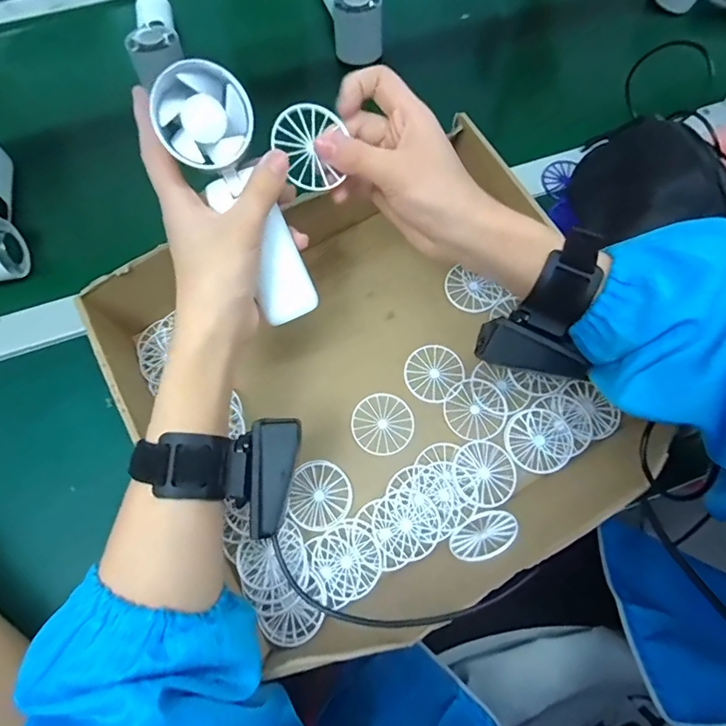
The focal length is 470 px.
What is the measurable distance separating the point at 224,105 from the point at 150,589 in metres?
0.267

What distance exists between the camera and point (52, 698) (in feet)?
0.703

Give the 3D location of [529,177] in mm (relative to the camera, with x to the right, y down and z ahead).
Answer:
(174, -194, 488)

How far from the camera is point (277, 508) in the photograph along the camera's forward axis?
0.282 meters

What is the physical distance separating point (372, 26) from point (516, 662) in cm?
66.5

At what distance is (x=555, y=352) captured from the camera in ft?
1.018

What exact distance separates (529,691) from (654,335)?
0.313 metres

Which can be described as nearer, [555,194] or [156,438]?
[156,438]

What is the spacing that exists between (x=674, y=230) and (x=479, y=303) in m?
0.160

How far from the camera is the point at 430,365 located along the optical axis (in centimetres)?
40.3

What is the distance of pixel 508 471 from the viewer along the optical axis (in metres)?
0.370

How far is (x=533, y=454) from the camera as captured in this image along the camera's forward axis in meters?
0.374

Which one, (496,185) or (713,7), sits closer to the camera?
(496,185)

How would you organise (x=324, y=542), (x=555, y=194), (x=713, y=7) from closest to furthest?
(x=324, y=542)
(x=555, y=194)
(x=713, y=7)

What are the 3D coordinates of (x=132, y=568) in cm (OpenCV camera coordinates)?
(-11.9, 10.6, 24.2)

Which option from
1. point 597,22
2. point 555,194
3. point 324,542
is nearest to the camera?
point 324,542

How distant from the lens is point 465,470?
1.210 ft

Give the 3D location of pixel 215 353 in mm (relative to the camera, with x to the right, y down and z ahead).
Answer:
(-88, -6, 278)

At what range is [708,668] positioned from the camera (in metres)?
0.294

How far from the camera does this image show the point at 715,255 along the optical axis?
261 millimetres

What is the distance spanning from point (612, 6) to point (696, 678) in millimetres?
978

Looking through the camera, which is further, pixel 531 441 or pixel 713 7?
pixel 713 7

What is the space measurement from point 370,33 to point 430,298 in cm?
33.6
